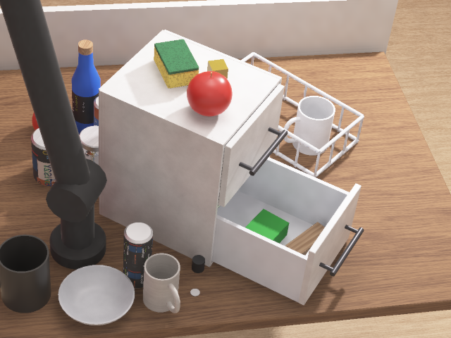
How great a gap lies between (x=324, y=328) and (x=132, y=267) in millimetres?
1286

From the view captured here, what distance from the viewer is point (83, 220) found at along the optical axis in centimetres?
193.4

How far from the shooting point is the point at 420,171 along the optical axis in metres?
2.27

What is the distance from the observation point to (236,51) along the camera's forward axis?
2.51 m

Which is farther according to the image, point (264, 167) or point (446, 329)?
point (446, 329)

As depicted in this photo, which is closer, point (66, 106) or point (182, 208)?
point (66, 106)

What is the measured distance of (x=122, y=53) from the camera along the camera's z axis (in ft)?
8.03

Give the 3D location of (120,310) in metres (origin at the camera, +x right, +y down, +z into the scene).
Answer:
(-0.194, 0.262, 1.919)

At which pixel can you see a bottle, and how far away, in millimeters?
(84, 86), 2167 millimeters

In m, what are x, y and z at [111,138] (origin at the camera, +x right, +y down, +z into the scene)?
(-0.212, -0.057, 1.943)

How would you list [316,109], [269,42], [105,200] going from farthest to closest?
[269,42] > [316,109] > [105,200]

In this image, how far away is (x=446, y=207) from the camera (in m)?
2.20

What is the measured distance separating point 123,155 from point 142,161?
43mm

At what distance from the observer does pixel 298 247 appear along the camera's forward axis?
6.689ft

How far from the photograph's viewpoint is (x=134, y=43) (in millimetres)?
2435

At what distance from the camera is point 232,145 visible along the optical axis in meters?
1.82

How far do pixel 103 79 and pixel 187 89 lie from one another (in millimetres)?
620

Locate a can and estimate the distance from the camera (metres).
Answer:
(137,251), 1.896 metres

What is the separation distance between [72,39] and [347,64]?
663mm
